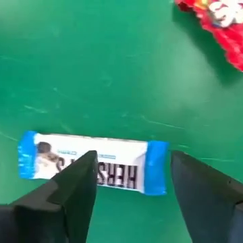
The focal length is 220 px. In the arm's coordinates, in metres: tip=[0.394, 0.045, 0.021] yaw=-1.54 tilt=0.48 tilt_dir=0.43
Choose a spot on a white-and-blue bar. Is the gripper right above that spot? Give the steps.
White-and-blue bar: pixel (122, 168)
Going straight down, the gripper lands at: (142, 158)
Error right in the picture ~ -0.012 m
Error up in the picture ~ -0.007 m
Picture right, in the arm's axes = (cos(yaw), sin(yaw)) = (cos(-1.54), sin(-1.54)) = (0.031, -1.000)
Picture up, in the arm's axes = (-sin(yaw), cos(yaw)) = (1.000, 0.031)
Move = error right * picture right + error up * picture up = -0.012 * (0.031, -1.000) + (-0.007) * (1.000, 0.031) = (-0.007, 0.012) m
Target = tip + move = (0.394, 0.045) + (-0.007, 0.012) = (0.387, 0.057) m
Distance to move = sqrt((-0.007)**2 + 0.012**2) = 0.014 m
Lined up (within 0.02 m)? 0.014 < 0.02, so yes
